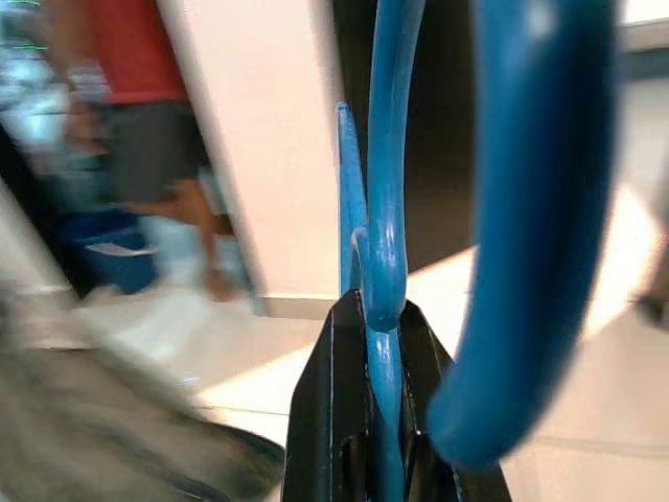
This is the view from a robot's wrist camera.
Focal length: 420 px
Q: From this vantage point, how far off is the point at x=386, y=301?
(1) 3.0 inches
(2) 1.9 inches
(3) 1.3 inches
A: (1)
Q: From the camera, how far is the point at x=597, y=433?
(1) 58.5 inches
(2) 102.6 inches
(3) 33.4 inches
A: (3)
Q: How far away from the viewer does the point at x=462, y=470 sit?
(1) 2.5 inches
(2) 0.7 inches
(3) 1.3 inches
A: (1)
Q: Between the point at x=388, y=212 and the point at x=294, y=429, what's the distance?
(1) 3.1 inches
(2) 1.6 inches
A: (2)
Q: What distance is the point at x=294, y=429 from the camera at?
(1) 2.6 inches
(2) 3.7 inches
A: (1)
Q: Between the point at x=597, y=433 and the point at x=386, y=301, how far is it?
(1) 117.4 inches
(2) 39.2 inches
(3) 67.8 inches
(4) 22.7 inches
A: (2)
Q: Depth reading at the point at x=388, y=212?
(1) 0.8 inches
(2) 3.1 inches
(3) 6.2 inches
(4) 1.5 inches
A: (2)
Q: How far off is the point at x=360, y=312 from whoever took this picture?
(1) 9.8 inches
(2) 3.3 inches
(3) 5.7 inches
(4) 2.0 inches
A: (2)
